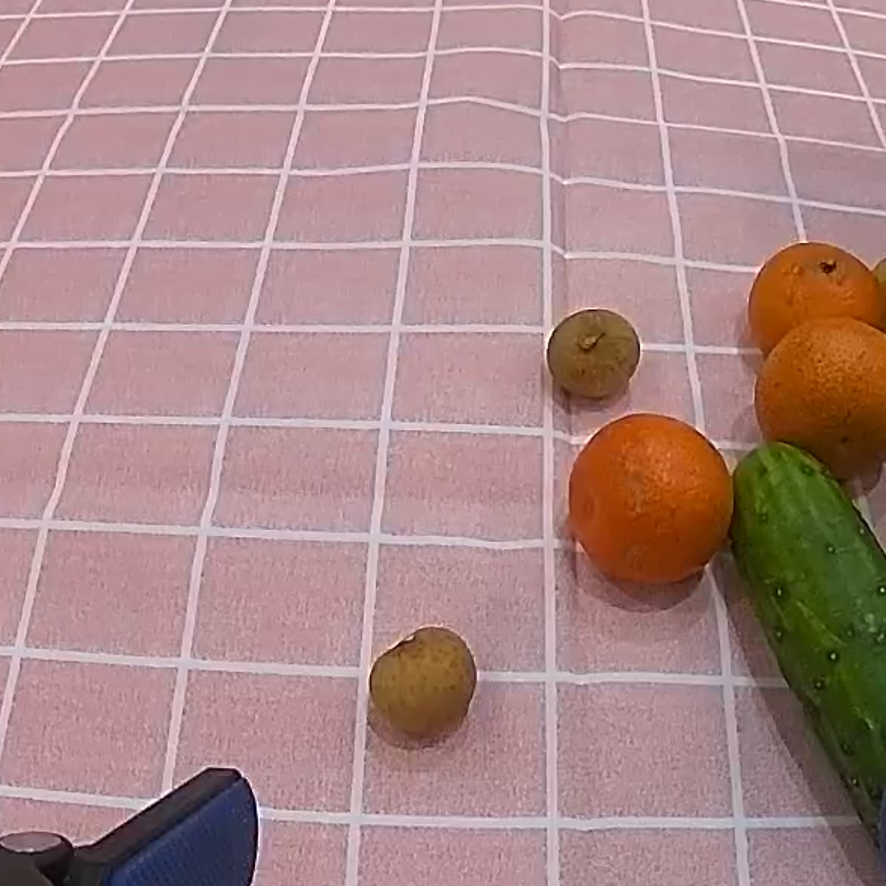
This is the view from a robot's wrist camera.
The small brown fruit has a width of 26 millimeters.
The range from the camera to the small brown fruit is 260 millimeters.
